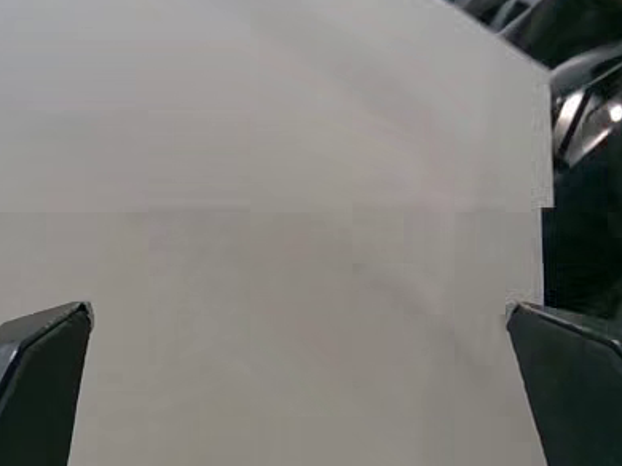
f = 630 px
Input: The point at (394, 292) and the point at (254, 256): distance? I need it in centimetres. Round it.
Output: about 6 cm
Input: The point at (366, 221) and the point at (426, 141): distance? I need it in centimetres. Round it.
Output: about 11 cm
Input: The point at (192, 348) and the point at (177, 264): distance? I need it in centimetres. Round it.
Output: about 3 cm
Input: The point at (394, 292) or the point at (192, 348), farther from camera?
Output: the point at (394, 292)
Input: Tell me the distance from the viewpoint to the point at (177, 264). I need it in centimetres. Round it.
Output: about 19 cm
